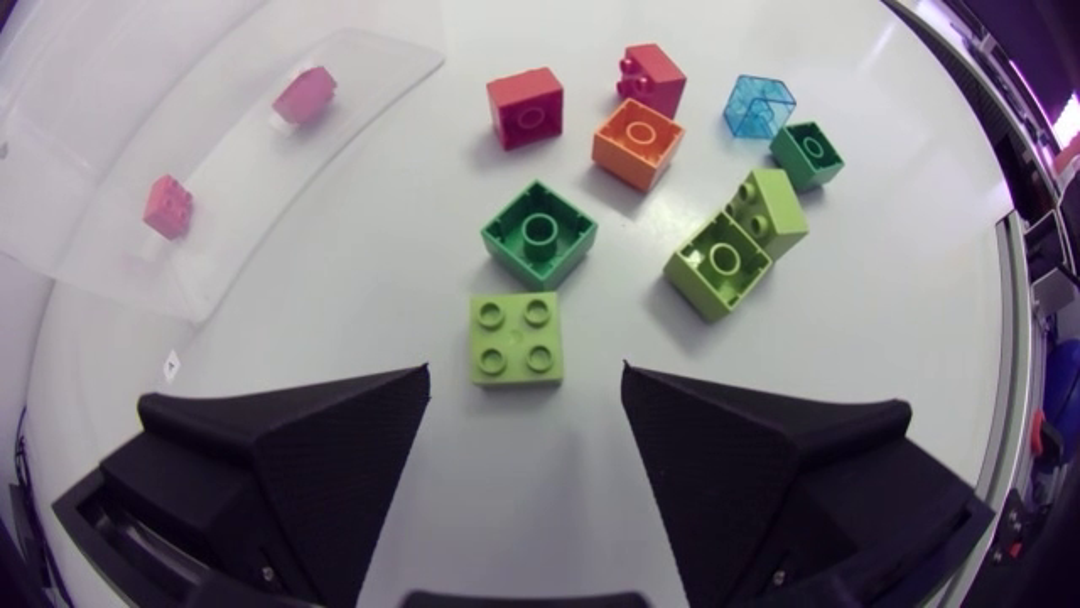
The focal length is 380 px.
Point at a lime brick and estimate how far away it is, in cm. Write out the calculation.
Location: (518, 335)
Endpoints: (467, 340), (560, 337)
Span in pixels = √((560 − 467)² + (340 − 337)²) = 93 px
Physical span ≈ 3.2 cm
Distance = focal length × physical span ÷ span in pixels = 380 × 3.2 ÷ 93 = 13.1 cm
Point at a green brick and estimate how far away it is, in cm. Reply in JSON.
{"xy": [540, 232], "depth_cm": 15.2}
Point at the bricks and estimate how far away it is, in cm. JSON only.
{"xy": [304, 97], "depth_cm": 19.5}
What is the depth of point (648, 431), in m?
0.09
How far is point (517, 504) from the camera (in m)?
0.13
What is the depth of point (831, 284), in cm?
14.7
